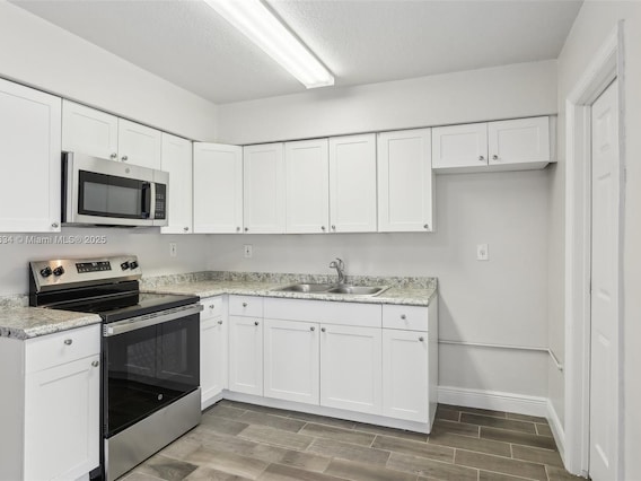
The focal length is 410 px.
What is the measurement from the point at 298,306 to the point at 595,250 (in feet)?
6.24

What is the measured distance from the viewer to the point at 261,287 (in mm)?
3405

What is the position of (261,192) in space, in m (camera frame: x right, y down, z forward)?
(-0.52, -0.42, 3.59)

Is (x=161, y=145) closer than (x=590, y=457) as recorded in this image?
No

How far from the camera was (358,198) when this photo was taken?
3250 mm

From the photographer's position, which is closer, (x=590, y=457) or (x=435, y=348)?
(x=590, y=457)

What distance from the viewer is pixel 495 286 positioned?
3.14 metres

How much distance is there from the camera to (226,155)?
3.60m

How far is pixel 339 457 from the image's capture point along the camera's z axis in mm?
2454

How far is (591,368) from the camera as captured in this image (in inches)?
85.8

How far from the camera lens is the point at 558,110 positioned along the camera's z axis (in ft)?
8.81

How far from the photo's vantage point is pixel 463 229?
3216 millimetres

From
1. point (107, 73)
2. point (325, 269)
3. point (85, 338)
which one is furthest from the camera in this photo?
point (325, 269)

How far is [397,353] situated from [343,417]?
66 cm

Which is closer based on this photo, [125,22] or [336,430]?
[125,22]

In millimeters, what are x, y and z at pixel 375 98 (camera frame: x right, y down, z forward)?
(430, -1112, 3183)

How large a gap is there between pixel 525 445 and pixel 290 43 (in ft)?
9.51

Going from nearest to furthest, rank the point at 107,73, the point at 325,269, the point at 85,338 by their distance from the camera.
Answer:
the point at 85,338, the point at 107,73, the point at 325,269

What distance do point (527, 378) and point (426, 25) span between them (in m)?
2.58

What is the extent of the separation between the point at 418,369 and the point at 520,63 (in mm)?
2224

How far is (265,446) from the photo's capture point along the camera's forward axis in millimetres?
2596

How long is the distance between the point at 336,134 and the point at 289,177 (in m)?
0.54

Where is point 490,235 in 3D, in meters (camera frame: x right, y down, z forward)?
(1.32, -0.04, 3.15)
